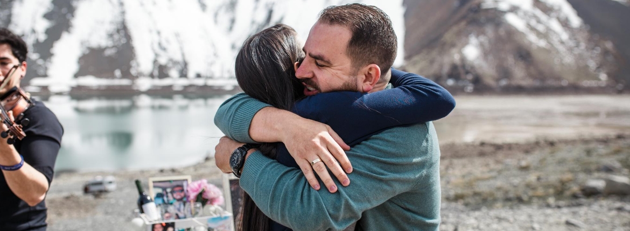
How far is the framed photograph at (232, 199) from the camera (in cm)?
315.8
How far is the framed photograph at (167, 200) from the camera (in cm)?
312.5
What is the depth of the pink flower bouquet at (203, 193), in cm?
313.7
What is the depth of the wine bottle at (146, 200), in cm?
294.3
